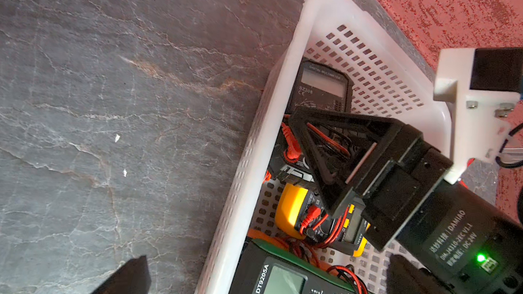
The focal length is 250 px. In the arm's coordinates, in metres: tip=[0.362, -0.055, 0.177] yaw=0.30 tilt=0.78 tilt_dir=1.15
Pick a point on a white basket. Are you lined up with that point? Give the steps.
White basket: pixel (340, 37)
Going straight down, the gripper lands at: (171, 200)
Offset right in the picture ≈ 0.140 m
Offset up in the picture ≈ 0.149 m
Picture right, in the arm's axes = (cos(yaw), sin(yaw)) = (cos(0.30), sin(0.30)) = (0.955, 0.296)
Picture up, in the arm's axes = (-sin(yaw), cos(yaw)) = (-0.296, 0.955)
Move = offset right × picture right + offset up × picture up = 0.140 × (0.955, 0.296) + 0.149 × (-0.296, 0.955) = (0.090, 0.184) m
Goal = tip + move = (0.362, -0.055) + (0.090, 0.184) = (0.452, 0.129) m
Distance to move = √(0.090² + 0.184²) = 0.205 m
Lined up (within 0.02 m)? 0.205 ≥ 0.02, so no
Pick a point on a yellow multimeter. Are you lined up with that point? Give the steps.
Yellow multimeter: pixel (296, 201)
Going straight down, the gripper lands at: (171, 200)
Offset right in the picture ≈ 0.109 m
Offset up in the picture ≈ -0.006 m
Picture right, in the arm's axes = (cos(yaw), sin(yaw)) = (cos(0.30), sin(0.30)) = (0.955, 0.296)
Picture up, in the arm's axes = (-sin(yaw), cos(yaw)) = (-0.296, 0.955)
Move = offset right × picture right + offset up × picture up = 0.109 × (0.955, 0.296) + (-0.006) × (-0.296, 0.955) = (0.106, 0.027) m
Goal = tip + move = (0.362, -0.055) + (0.106, 0.027) = (0.468, -0.028) m
Distance to move = √(0.106² + 0.027²) = 0.109 m
Lined up (within 0.02 m)? 0.109 ≥ 0.02, so no
